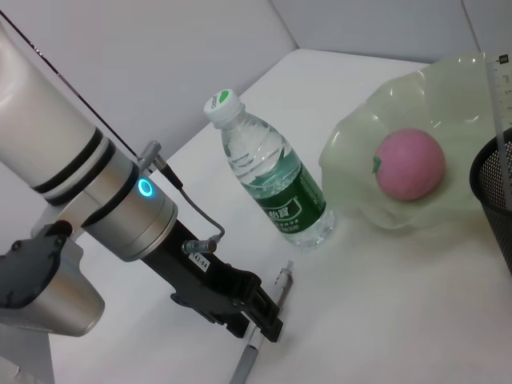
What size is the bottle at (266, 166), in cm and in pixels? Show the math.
True size: about 17.9 cm
Edge pixels: (215, 95), (322, 242)
Size in the image = sqrt((322 - 215)^2 + (242 - 95)^2) = 182 px
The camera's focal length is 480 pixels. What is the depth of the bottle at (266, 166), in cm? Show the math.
Distance = focal length * true size / size in the image = 480 * 17.9 / 182 = 47.2 cm
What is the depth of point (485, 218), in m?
0.404
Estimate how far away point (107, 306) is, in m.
0.624
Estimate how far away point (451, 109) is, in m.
0.495
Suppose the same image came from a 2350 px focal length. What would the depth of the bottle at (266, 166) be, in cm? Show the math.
Distance = focal length * true size / size in the image = 2350 * 17.9 / 182 = 231.1 cm
